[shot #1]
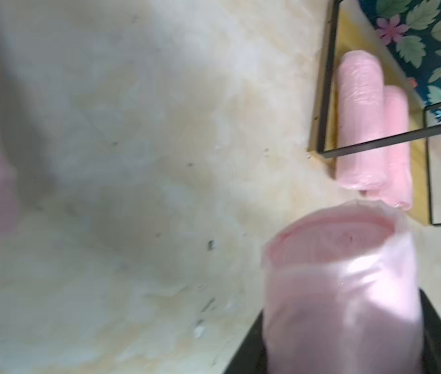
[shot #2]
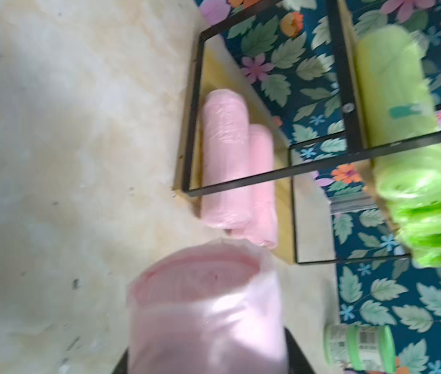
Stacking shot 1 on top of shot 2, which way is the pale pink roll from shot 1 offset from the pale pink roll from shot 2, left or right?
Right.
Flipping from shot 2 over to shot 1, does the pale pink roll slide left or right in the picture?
Right.
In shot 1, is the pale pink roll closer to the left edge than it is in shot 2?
No.
